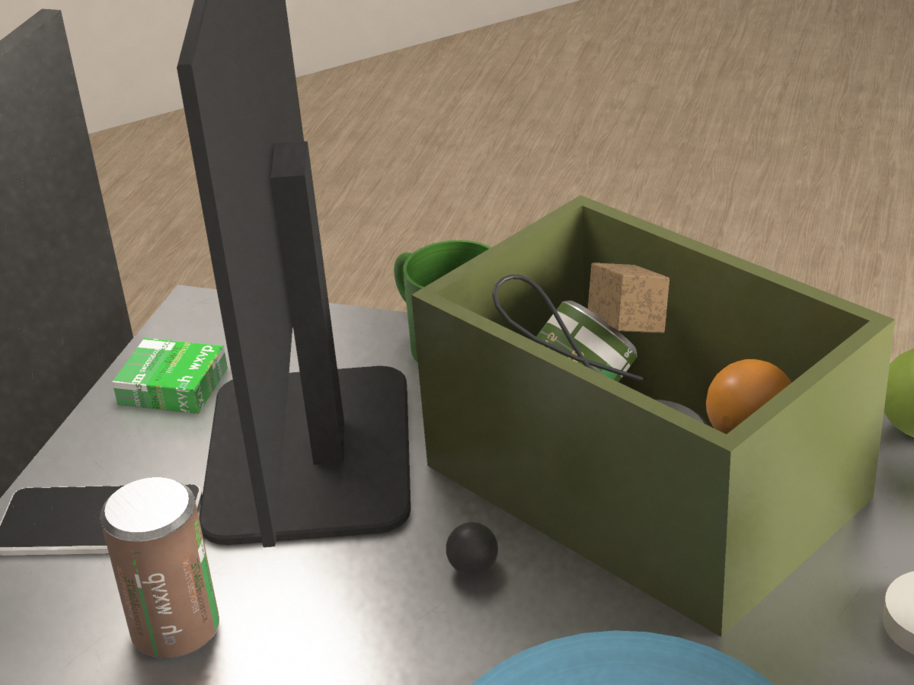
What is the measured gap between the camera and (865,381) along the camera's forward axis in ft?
3.625

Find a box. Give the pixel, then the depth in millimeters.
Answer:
(170,375), 1351 millimeters

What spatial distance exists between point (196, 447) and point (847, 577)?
0.550 metres

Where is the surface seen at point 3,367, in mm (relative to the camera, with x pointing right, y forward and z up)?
(-412, 1377, -22)

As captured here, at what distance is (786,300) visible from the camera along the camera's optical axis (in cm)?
115.2

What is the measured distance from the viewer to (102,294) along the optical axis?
1.532 m

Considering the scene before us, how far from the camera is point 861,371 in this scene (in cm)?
109.4

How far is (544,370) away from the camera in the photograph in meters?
1.092

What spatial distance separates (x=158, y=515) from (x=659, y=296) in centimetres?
40.8

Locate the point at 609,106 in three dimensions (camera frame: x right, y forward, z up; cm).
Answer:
(39.3, 390.6, 60.9)

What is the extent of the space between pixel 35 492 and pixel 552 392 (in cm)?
45.6

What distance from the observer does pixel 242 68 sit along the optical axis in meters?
1.005

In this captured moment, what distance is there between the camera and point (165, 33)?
12.890 feet

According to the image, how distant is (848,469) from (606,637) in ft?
0.760

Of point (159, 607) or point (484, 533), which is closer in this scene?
point (159, 607)

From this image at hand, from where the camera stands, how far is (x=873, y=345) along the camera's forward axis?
1.091 meters

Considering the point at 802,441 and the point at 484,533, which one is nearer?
the point at 802,441

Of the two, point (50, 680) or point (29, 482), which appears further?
point (29, 482)
